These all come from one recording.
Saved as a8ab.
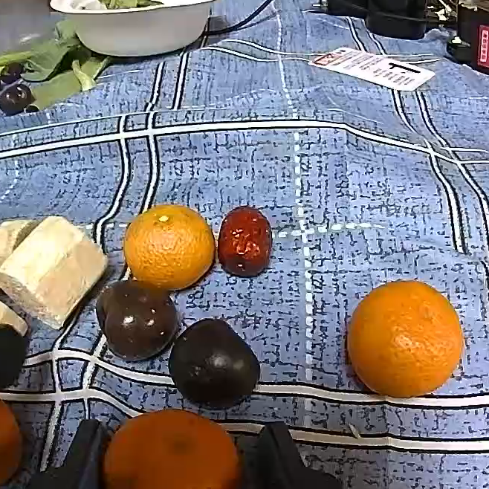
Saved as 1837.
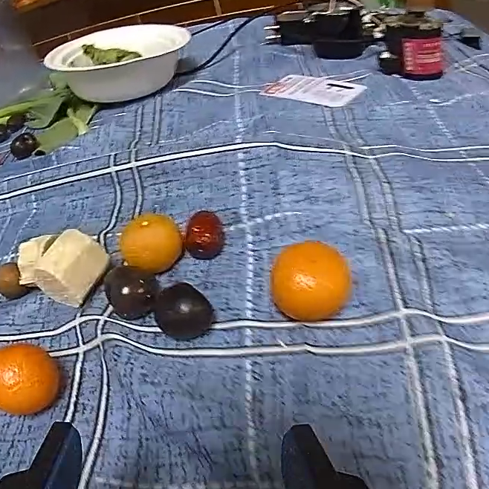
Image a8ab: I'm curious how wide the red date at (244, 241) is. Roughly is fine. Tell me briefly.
Roughly 2 centimeters.
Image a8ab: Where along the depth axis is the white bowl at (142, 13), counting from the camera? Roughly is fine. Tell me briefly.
Roughly 29 centimeters.
